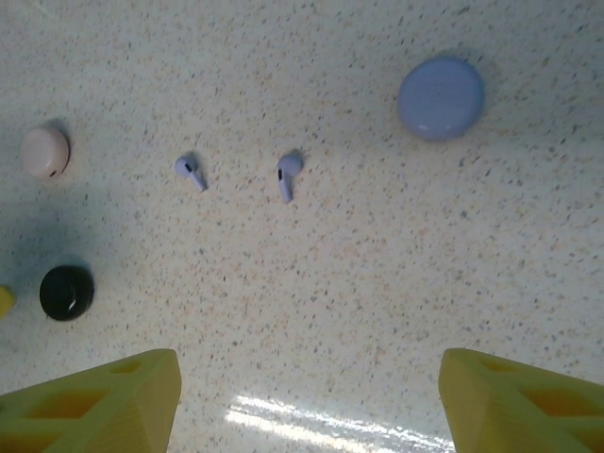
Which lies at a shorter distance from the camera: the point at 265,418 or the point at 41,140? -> The point at 265,418 is the nearer one.
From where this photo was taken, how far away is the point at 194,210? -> About 29.2 centimetres from the camera.
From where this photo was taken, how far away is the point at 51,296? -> The camera is 31.5 centimetres from the point at 51,296.
